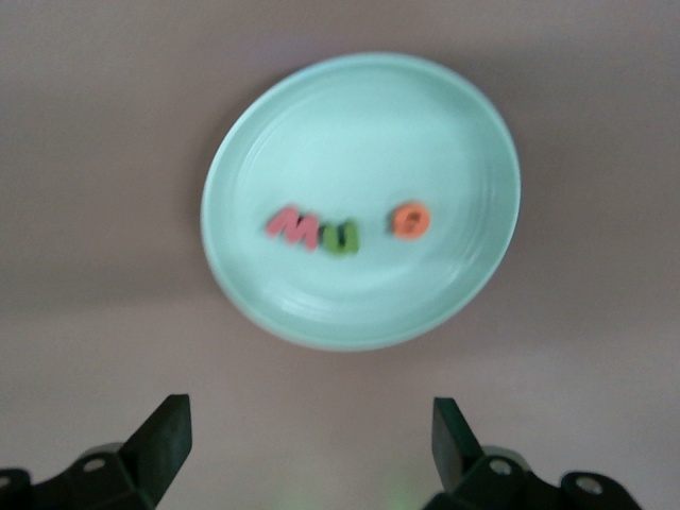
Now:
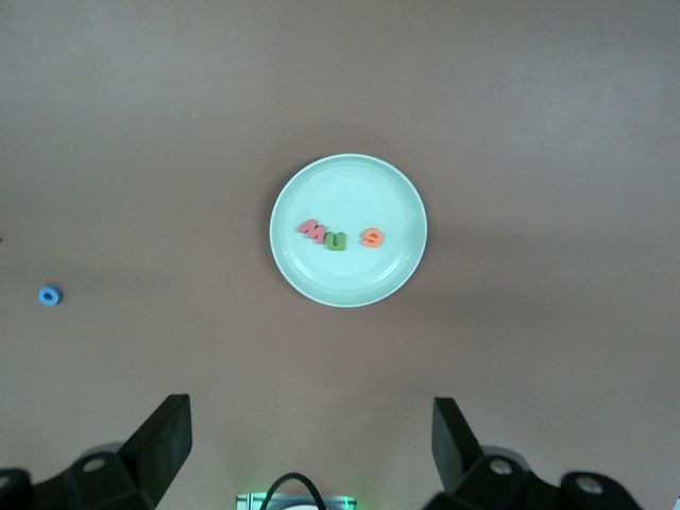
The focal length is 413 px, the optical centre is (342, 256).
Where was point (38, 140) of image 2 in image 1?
out of view
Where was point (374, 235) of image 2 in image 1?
[414, 215]
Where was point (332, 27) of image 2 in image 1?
out of view
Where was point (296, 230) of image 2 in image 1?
[262, 231]
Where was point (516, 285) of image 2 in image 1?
[664, 250]
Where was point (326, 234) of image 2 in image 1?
[322, 229]
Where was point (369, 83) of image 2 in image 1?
out of view
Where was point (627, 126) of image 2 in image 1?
out of view
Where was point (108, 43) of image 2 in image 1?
out of view
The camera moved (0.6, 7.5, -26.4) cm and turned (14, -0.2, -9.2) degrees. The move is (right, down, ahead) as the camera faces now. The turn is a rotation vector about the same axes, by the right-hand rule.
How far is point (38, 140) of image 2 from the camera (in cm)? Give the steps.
Match in image 1: out of view, so can't triangulate
Depth ~ 48.9 cm
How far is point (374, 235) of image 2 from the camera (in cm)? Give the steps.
Match in image 1: (414, 215)
Lens distortion: small
Without the rotation = (414, 215) rotated by (-14, 0.2, 9.2) degrees = (414, 328)
Parallax in y = 328 - 235 = 93 px
Pixels from centre = 328 - 256 = 72 px
Depth = (focal length * move down - pixels from centre * move ahead) / parallax = (413 * 7.5 - 72 * (-26.4)) / 93 = (3097.5 - (-1900.8)) / 93 = 4998.3 / 93 = 53.7 cm
